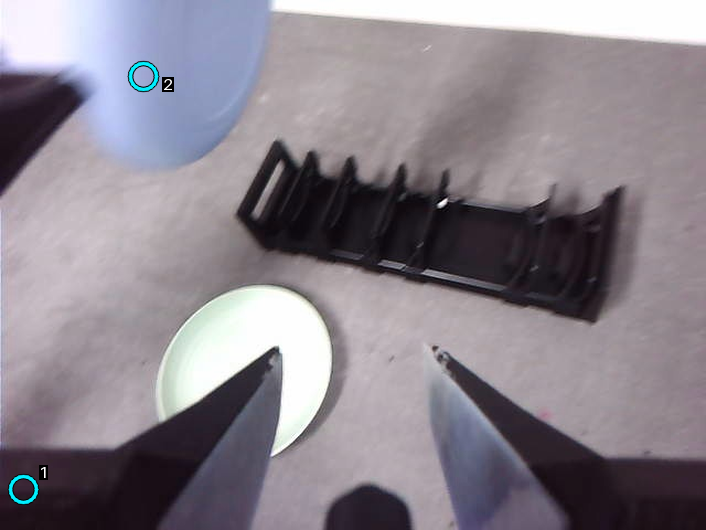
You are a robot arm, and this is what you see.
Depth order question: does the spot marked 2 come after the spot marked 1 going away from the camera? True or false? True.
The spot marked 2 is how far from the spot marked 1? 21.0 cm.
